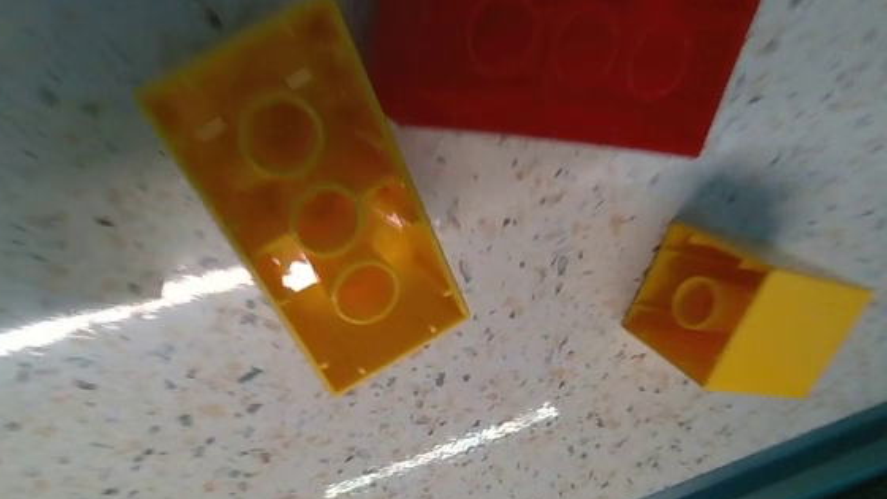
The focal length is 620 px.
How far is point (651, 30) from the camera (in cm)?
10.3
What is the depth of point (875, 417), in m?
0.254
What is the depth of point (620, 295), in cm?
16.3
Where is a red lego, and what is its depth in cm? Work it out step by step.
Position in the image: (607, 46)
Endpoints: (377, 20), (736, 59)
Size in pixels = sqrt((736 - 377)^2 + (59 - 20)^2) = 361 px
True size ≈ 6.5 cm
Distance = focal length * true size / size in pixels = 620 * 6.5 / 361 = 11.2 cm
